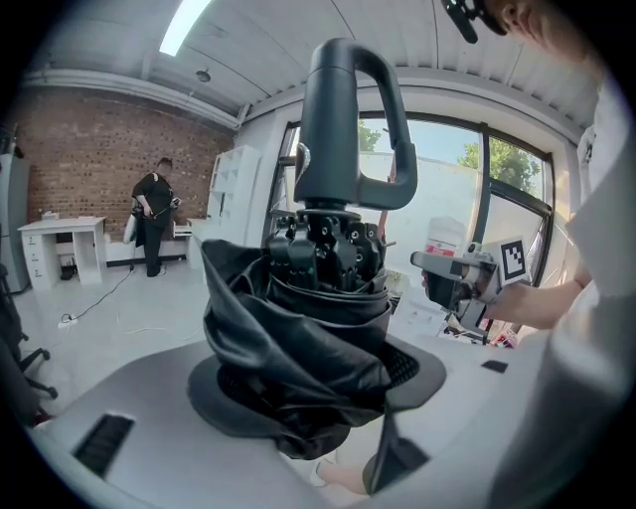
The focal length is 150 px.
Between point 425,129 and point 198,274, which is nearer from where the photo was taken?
point 425,129

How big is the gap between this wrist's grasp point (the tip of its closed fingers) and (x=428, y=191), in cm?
171.8

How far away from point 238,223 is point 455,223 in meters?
2.306

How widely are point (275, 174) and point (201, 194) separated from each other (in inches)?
56.30

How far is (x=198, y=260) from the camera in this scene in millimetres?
1925

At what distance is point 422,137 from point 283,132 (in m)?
1.982

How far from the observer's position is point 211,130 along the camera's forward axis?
186.1cm

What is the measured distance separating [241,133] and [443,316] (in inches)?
149.19

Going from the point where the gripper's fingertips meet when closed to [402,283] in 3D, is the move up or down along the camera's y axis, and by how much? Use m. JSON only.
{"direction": "down", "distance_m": 0.274}

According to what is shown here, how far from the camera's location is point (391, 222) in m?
1.472

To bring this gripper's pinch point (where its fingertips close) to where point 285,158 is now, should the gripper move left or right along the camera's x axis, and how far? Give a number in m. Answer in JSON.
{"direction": "left", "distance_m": 0.512}

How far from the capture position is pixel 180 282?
151.6 centimetres

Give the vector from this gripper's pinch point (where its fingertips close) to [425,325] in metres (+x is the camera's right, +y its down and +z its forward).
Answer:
(0.724, 0.441, 0.728)

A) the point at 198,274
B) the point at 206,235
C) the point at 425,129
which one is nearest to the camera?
the point at 425,129

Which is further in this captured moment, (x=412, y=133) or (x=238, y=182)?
(x=238, y=182)

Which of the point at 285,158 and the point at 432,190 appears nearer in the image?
the point at 432,190

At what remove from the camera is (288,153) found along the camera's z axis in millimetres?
2153

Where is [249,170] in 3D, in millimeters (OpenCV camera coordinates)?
(-941, -1139, 1800)

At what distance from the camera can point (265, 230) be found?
2336mm

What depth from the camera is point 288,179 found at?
221.6cm

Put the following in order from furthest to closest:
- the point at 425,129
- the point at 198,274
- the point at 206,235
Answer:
the point at 198,274
the point at 206,235
the point at 425,129

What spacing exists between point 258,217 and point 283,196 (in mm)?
543

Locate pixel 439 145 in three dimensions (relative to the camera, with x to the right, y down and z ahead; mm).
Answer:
(1269, -1132, 1109)

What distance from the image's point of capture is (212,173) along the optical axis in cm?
219.5

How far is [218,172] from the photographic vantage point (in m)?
2.041

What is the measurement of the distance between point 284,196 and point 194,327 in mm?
2139

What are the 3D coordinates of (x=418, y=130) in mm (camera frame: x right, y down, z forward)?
(1106, -1356, 1191)
